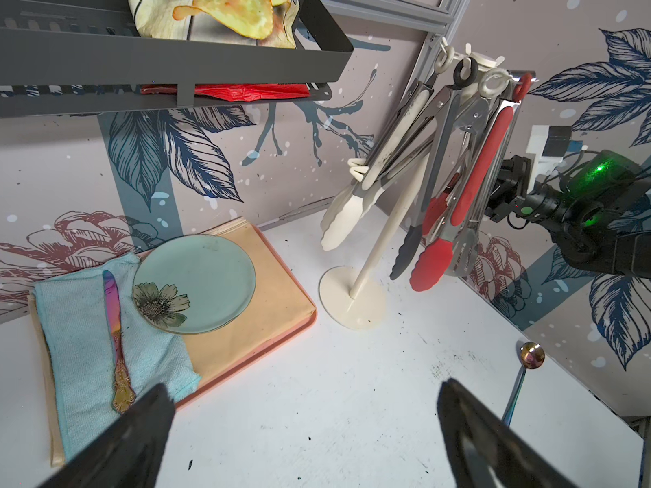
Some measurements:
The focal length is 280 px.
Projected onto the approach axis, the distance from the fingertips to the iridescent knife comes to 0.18m.
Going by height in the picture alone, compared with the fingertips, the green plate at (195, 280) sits higher.
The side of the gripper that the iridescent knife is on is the left.
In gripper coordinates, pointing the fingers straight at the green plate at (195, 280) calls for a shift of 0.19m to the left and 0.19m down.
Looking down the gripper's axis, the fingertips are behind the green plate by 0.34m.
